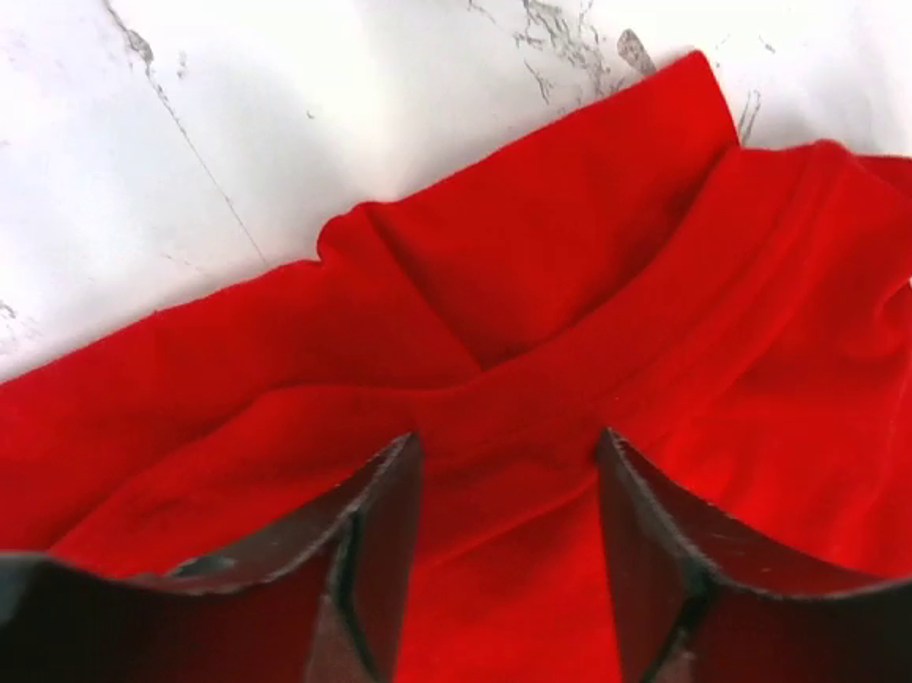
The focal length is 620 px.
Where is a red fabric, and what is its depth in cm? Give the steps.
Location: (668, 283)
Opposite edges: (384, 206), (616, 666)
Size in the image = sqrt((616 - 384)^2 + (666 - 206)^2) = 515 px
True size: about 13.9 cm
Depth = focal length * true size / size in the image = 620 * 13.9 / 515 = 16.7 cm
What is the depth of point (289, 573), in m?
0.066
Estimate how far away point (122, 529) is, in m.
0.132
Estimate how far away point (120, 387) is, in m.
0.138
